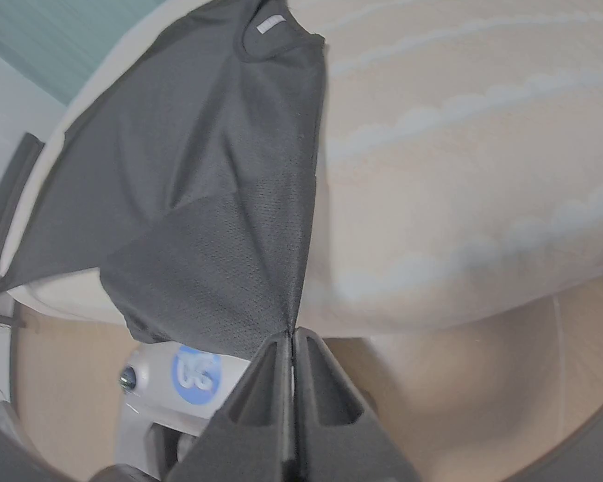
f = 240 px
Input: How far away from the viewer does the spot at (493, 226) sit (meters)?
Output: 0.096 m.
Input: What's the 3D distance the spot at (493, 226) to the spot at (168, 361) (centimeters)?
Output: 41.8 cm.
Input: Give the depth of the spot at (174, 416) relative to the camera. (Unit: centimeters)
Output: 29.0 cm.
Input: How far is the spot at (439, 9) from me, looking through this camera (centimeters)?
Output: 13.3 cm.
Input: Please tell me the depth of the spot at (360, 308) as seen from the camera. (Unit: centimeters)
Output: 12.4 cm.
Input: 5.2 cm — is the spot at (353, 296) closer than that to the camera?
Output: No.
